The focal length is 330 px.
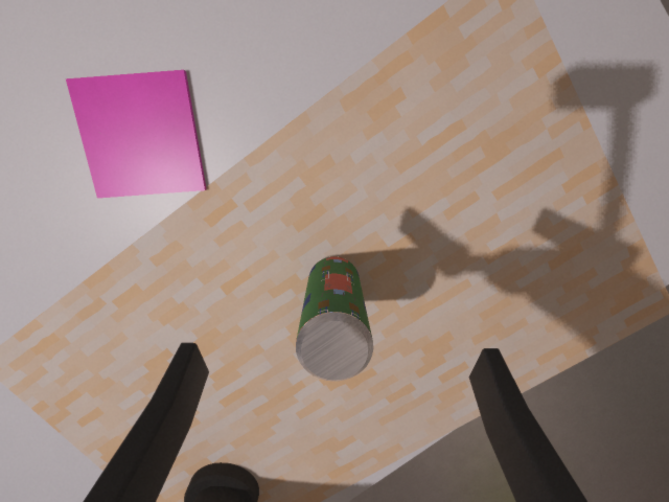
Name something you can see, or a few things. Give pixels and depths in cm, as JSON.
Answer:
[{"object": "tile", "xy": [138, 133], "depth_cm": 30.6}, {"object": "can", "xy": [333, 322], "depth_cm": 21.8}]

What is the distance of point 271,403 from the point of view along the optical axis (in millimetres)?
395

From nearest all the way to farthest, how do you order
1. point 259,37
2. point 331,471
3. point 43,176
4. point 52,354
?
point 259,37
point 43,176
point 52,354
point 331,471

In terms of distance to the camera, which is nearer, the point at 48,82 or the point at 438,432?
the point at 48,82

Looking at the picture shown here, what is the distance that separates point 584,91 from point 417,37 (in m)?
0.16

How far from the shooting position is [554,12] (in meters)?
0.29

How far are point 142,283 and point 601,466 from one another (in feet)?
6.74

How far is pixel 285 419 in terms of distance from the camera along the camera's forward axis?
0.40 meters

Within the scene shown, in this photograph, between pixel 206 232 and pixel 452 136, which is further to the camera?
pixel 206 232

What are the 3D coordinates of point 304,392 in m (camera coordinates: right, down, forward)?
(-0.035, 0.166, 0.391)

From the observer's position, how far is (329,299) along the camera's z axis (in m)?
0.24

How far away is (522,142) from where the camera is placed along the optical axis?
31.5 cm

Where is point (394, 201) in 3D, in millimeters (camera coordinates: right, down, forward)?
(59, -49, 330)

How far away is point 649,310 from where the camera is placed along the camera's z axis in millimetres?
364

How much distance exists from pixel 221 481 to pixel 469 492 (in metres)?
1.61

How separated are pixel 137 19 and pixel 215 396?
38.5 cm

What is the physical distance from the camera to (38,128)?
0.31 m

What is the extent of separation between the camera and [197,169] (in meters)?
0.32
